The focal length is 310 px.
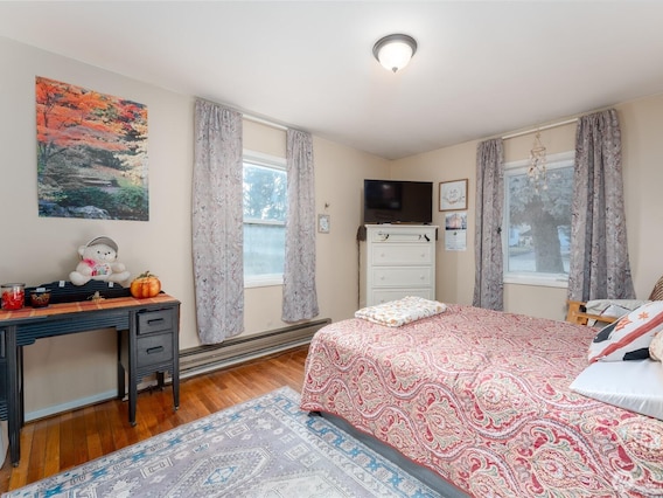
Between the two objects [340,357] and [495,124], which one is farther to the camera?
[495,124]

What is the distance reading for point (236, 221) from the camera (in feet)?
9.77

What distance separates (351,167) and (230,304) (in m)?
2.34

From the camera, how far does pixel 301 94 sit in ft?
8.78

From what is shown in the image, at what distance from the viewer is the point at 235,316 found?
9.91ft

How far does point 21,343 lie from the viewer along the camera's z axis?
1.79 metres

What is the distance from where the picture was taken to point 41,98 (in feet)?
7.10

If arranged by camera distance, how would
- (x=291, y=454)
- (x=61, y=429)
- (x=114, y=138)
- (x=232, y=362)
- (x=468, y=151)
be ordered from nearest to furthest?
(x=291, y=454)
(x=61, y=429)
(x=114, y=138)
(x=232, y=362)
(x=468, y=151)

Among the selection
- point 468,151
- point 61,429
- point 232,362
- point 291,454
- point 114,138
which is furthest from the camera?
point 468,151

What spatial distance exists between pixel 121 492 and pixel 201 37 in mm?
2526

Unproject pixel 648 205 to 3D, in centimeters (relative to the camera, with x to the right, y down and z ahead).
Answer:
(275, -38, 253)

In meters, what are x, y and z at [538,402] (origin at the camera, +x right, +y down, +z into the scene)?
(0.75, 0.55, 1.07)

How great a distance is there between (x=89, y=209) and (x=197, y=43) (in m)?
1.41

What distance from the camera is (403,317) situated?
2.00 m

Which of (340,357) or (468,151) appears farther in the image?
(468,151)

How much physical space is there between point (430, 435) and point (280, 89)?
2.65 m

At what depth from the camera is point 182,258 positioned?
2.79 m

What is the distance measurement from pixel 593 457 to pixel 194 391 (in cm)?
258

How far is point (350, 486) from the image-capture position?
1491 mm

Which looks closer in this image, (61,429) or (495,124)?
(61,429)

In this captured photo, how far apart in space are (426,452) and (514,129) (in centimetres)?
334

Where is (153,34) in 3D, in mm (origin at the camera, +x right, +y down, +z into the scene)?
(-1094, -1325, 1953)

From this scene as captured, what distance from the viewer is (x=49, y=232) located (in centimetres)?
222
